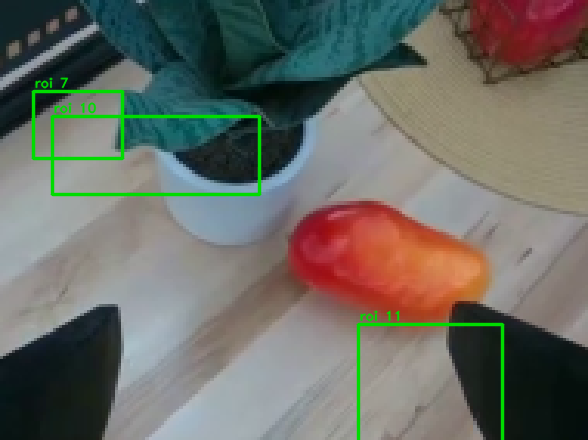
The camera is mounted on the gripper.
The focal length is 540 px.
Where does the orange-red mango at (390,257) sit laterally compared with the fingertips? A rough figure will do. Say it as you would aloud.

right: seventy-four millimetres

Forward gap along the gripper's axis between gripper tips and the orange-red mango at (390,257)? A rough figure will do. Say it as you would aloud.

one hundred seventy-nine millimetres

